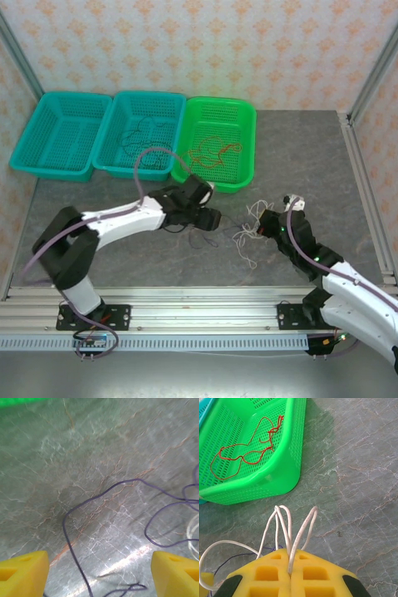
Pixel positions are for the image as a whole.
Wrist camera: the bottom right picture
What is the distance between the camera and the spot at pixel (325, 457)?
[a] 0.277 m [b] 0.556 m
a
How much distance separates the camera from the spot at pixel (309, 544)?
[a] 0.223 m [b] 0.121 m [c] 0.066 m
a
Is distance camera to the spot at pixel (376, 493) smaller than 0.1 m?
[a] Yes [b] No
b
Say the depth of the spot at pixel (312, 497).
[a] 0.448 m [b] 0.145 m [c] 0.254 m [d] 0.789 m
c
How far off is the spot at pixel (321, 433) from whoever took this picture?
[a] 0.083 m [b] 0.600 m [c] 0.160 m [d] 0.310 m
d
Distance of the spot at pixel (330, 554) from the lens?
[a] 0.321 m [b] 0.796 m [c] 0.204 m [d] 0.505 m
c
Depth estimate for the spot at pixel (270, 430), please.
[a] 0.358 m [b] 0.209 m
a
